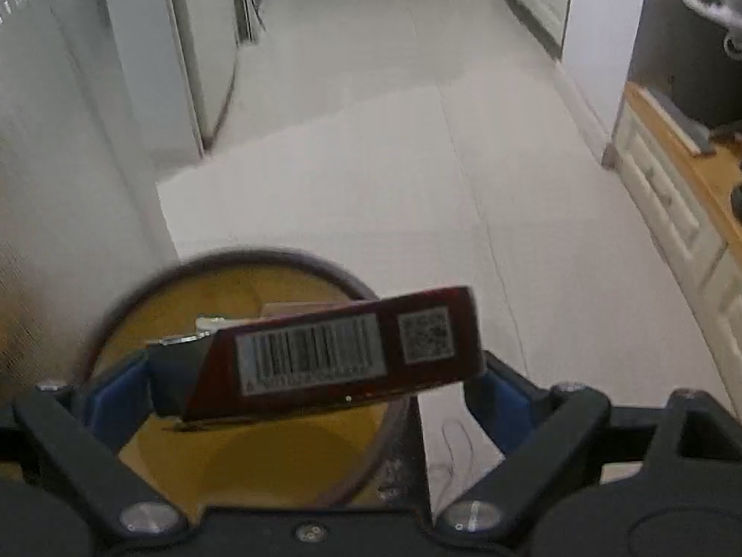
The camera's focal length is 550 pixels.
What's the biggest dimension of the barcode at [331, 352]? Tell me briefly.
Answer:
That's around 3.2 cm.
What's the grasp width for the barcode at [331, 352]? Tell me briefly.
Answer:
I'd put it at 1.4 cm.
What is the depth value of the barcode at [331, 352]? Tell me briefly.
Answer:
Estimated at 11.9 cm.
